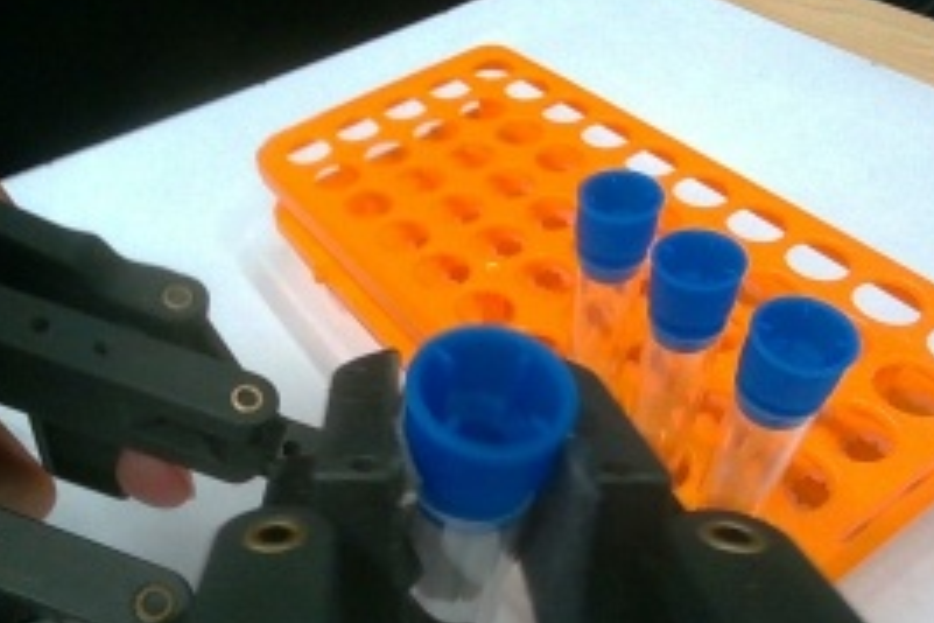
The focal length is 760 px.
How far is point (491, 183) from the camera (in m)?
0.27
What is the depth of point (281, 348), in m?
0.29
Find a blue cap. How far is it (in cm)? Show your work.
Pixel: (617, 208)
Opposite edges: (593, 278), (629, 172)
Span in pixels = √((629 - 593)² + (278 - 172)²) = 112 px
Physical span ≈ 2.2 cm
Depth = focal length × physical span / span in pixels = 760 × 2.2 / 112 = 14.9 cm
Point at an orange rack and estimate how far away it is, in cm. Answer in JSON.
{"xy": [425, 180], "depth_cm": 28.0}
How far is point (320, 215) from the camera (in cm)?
26.7
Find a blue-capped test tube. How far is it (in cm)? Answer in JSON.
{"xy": [799, 351], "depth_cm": 12.0}
